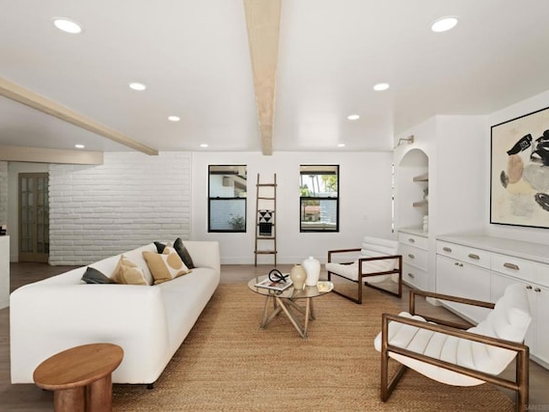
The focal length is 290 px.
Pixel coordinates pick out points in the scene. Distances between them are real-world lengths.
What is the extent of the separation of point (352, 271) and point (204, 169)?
12.2 feet

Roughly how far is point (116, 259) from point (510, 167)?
14.1 feet

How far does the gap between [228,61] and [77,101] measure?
188 cm

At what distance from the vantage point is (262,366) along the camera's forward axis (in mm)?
2256

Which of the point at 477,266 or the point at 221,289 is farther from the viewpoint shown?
the point at 221,289

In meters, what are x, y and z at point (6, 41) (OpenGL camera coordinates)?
(-1.74, 1.07, -1.82)

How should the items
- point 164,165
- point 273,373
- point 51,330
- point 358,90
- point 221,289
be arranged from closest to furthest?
point 51,330 → point 273,373 → point 358,90 → point 221,289 → point 164,165

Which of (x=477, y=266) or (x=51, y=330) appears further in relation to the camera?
(x=477, y=266)

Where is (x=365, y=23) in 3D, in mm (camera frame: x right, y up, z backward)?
(528, 1067, -1705)

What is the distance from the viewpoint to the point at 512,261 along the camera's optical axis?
100 inches

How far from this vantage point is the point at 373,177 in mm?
6135

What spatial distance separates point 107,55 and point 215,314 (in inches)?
105

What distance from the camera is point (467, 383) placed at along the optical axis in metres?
1.68

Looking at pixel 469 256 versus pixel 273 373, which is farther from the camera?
pixel 469 256

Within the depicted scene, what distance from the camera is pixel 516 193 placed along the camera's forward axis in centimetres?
317

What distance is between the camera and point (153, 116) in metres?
3.50

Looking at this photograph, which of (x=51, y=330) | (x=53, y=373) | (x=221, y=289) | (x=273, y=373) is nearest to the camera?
(x=53, y=373)

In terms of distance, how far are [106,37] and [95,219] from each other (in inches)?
198

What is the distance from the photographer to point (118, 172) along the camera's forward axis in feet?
19.3

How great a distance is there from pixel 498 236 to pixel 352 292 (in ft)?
6.12

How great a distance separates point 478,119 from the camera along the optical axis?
364 centimetres

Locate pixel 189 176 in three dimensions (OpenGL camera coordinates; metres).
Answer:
(-1.78, 0.62, -5.98)

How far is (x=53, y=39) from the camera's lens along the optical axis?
1810 millimetres
